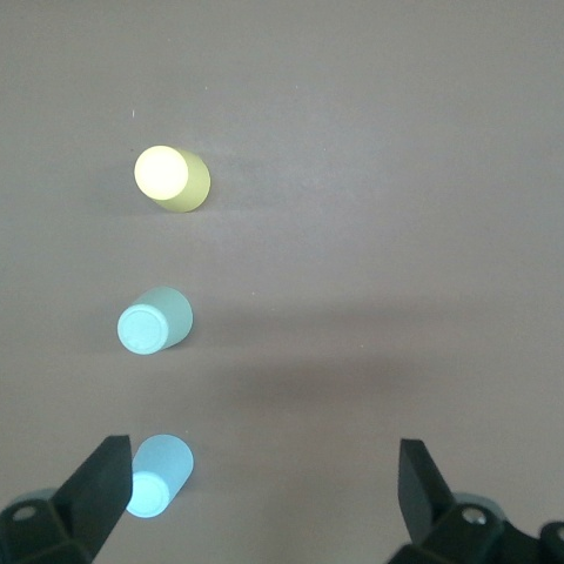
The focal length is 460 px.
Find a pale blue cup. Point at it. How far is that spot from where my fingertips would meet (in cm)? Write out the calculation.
Where the fingertips would meet: pixel (270, 449), depth ≈ 16.4 cm
Pale blue cup: pixel (158, 322), depth ≈ 48.9 cm
Forward = object depth − fingertip depth = 48.9 − 16.4 = 32.5 cm
Right of the fingertips ≈ -14.2 cm
Down from the fingertips ≈ -1.8 cm
Distance = √(forward² + right² + down²) = √(32.5² + (-14.2)² + (-1.8)²) = 35.5 cm
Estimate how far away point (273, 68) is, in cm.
54.4
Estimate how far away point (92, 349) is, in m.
0.578
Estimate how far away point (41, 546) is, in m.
0.096
